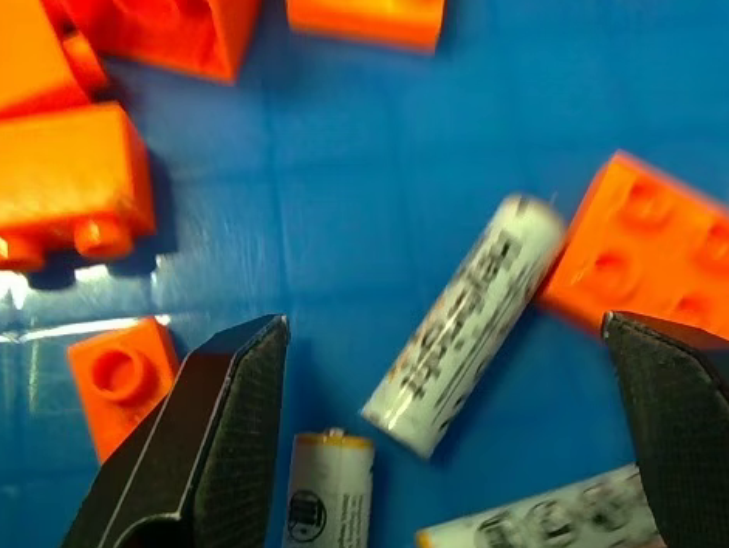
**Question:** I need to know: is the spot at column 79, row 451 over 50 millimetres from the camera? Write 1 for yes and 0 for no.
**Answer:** 1

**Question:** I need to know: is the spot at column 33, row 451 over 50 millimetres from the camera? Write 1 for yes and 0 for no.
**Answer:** 1

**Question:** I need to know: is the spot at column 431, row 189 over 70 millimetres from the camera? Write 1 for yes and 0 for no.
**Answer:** 1

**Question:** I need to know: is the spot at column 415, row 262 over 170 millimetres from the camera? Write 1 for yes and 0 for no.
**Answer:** 0

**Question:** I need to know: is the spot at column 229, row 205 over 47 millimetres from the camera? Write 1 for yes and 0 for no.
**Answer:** 1

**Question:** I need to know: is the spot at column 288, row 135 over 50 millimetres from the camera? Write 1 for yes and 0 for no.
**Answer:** 1

